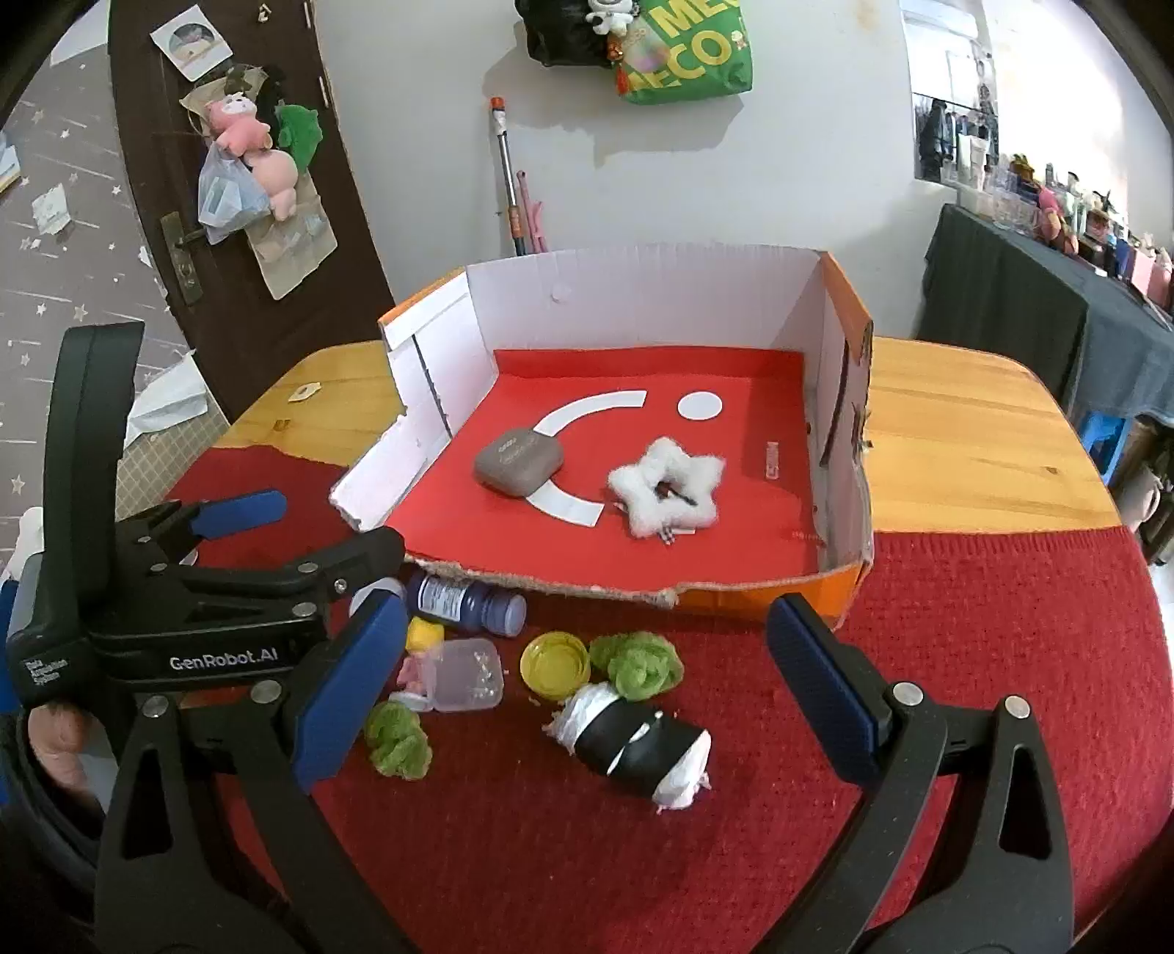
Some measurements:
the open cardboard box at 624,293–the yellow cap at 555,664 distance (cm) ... 25.7
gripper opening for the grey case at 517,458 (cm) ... 5.0
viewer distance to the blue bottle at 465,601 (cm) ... 20.1
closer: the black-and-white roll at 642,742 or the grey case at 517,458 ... black-and-white roll
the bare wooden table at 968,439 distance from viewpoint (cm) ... 24.7
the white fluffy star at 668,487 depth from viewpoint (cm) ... 25.4
